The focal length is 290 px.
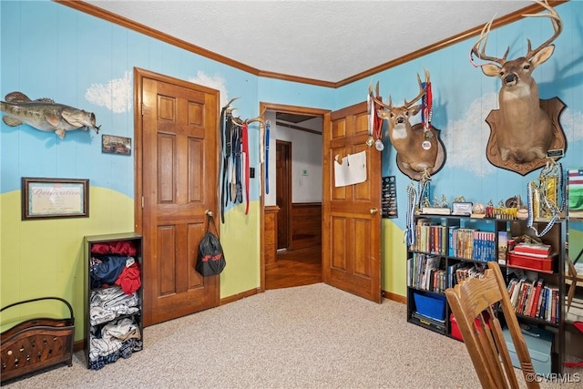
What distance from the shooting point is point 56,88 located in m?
2.14

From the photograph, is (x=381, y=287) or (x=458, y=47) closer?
(x=458, y=47)

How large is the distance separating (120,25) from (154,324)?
8.44 feet

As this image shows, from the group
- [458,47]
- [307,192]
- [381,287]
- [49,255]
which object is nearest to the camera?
[49,255]

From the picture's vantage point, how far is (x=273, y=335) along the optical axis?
2.42 m

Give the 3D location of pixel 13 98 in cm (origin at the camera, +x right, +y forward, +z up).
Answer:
(-185, 196, 64)

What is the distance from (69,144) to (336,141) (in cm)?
265

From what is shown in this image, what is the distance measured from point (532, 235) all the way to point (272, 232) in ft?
10.7

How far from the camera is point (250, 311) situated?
2926 millimetres

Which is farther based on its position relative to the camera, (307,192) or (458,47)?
(307,192)

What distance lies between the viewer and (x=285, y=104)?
3.60 meters

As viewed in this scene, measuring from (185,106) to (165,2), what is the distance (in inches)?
33.1

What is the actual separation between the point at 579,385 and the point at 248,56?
12.0ft

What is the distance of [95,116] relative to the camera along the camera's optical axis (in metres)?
2.29

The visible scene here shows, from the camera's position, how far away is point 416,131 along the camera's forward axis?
2.93 m

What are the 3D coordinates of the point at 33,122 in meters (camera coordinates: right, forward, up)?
(-1.74, 1.98, 0.48)

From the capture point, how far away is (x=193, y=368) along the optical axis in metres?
1.98

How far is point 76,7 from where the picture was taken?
221 centimetres

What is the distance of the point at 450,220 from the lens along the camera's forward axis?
8.80 ft

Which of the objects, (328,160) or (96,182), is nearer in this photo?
(96,182)

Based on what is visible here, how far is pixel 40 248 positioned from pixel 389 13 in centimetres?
314

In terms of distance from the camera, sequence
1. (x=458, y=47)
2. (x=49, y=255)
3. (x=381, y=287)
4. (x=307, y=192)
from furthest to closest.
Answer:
(x=307, y=192) > (x=381, y=287) > (x=458, y=47) > (x=49, y=255)

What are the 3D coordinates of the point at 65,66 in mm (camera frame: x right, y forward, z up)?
(-1671, 2176, 942)
